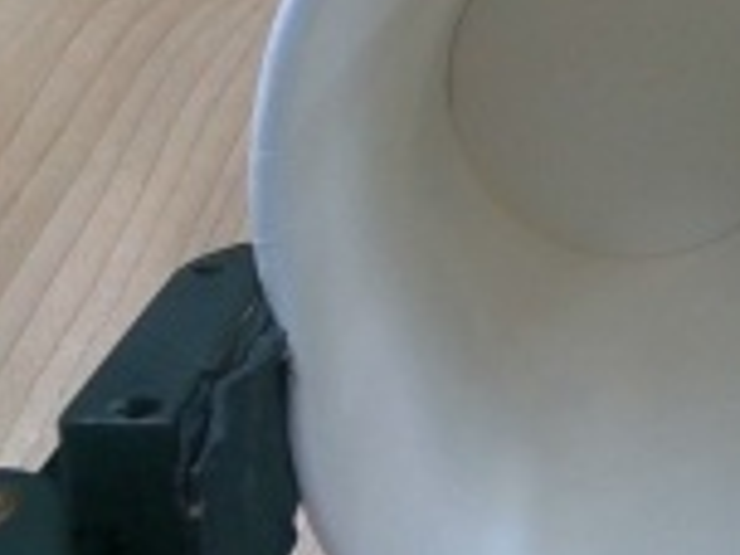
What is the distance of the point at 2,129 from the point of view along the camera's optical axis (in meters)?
0.292

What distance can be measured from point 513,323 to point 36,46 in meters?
0.230

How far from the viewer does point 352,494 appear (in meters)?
0.098

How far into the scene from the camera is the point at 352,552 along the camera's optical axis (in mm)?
95

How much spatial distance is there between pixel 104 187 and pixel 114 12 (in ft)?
0.273

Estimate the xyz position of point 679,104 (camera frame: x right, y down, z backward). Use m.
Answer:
(0.040, -0.022, -0.133)

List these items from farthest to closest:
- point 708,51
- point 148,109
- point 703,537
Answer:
1. point 148,109
2. point 708,51
3. point 703,537

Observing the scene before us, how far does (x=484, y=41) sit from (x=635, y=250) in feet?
0.116

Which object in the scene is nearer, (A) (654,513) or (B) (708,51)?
(A) (654,513)

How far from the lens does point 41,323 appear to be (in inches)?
9.46

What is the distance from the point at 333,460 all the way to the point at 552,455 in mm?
29

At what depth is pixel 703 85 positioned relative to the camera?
0.431ft

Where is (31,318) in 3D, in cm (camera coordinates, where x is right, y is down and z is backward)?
(-7.2, 0.9, -24.1)

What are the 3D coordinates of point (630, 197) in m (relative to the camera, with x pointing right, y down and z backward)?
(0.036, -0.011, -0.142)

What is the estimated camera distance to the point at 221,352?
0.283ft

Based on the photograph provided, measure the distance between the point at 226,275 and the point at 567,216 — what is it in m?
0.062

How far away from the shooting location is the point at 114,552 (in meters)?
0.079

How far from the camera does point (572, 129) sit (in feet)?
0.459

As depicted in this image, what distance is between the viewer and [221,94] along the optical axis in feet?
0.994

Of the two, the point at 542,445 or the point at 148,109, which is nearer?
the point at 542,445

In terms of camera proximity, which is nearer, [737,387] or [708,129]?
[737,387]

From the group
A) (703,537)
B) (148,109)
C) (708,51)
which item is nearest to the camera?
(703,537)
